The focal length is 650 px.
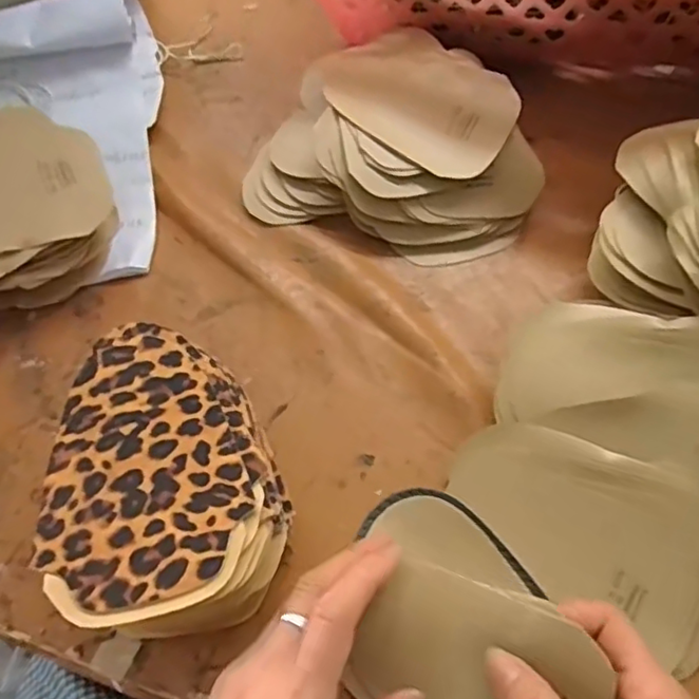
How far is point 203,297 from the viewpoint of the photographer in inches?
17.40

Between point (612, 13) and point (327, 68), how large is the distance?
195 millimetres

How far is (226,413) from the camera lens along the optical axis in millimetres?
335

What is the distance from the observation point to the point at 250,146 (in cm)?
49.2

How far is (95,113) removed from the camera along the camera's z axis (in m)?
0.498

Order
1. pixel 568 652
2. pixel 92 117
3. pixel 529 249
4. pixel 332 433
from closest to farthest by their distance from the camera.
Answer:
pixel 568 652 < pixel 332 433 < pixel 529 249 < pixel 92 117

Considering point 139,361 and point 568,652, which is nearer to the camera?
point 568,652

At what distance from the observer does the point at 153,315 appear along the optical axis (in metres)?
0.442

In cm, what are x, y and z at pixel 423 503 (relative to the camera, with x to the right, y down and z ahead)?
(4.2, 8.6, 36.4)

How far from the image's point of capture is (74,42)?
1.644 feet

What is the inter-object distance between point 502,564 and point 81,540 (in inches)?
8.38

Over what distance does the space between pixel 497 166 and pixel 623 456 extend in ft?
0.693

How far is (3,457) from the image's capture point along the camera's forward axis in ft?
1.317

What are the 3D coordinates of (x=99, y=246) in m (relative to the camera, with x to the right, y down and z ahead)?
(-0.167, -0.069, 0.434)

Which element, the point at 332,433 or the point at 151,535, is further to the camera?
the point at 332,433

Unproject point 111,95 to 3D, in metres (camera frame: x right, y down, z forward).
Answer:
(-0.185, -0.197, 0.504)

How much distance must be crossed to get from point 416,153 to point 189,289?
0.179m

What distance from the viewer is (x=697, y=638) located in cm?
32.7

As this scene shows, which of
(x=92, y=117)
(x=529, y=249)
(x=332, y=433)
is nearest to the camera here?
(x=332, y=433)

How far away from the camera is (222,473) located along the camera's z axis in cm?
31.7

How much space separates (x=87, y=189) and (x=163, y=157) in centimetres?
8.5

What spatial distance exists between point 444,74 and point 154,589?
0.378 m
